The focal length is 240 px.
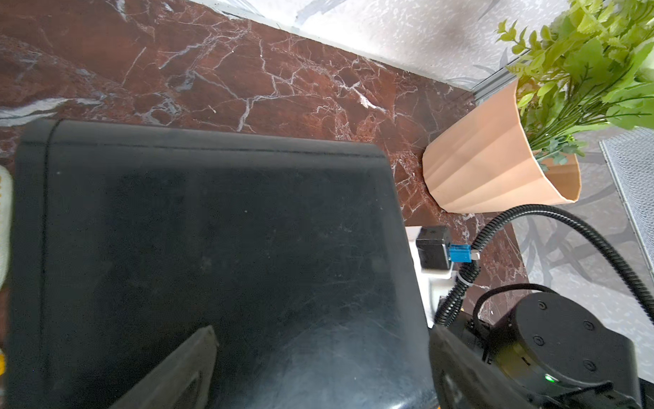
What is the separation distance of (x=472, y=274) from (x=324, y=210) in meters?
0.176

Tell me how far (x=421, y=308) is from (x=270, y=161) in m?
0.133

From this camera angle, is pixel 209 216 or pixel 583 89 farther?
pixel 583 89

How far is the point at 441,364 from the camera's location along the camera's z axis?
8.6 centimetres

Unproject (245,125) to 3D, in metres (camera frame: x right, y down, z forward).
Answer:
(-0.113, -0.103, 0.328)

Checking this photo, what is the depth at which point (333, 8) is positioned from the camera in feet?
1.405

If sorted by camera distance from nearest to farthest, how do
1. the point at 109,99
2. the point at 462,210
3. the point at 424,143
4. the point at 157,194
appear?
the point at 157,194 < the point at 109,99 < the point at 462,210 < the point at 424,143

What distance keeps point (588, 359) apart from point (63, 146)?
12.32 inches

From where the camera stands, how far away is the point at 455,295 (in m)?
0.245

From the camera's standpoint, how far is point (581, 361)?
6.56 inches

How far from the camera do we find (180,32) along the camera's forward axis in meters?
0.312

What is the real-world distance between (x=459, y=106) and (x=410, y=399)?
0.695 m

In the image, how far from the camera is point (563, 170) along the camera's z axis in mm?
435

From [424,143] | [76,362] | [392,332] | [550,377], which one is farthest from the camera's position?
[424,143]

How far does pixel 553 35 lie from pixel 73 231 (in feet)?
1.654

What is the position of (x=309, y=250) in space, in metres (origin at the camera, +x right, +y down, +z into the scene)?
(-0.010, 0.023, 0.130)

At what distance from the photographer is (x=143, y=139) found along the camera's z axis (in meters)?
0.105

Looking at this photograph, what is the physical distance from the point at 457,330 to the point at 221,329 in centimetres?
23.8

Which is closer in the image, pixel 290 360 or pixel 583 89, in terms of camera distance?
pixel 290 360

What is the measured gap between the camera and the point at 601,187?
566 millimetres

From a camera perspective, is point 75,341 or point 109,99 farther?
point 109,99

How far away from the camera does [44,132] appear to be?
3.51 inches

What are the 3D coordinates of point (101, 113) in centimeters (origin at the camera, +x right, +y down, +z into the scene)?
(-24.1, -9.1, 24.8)
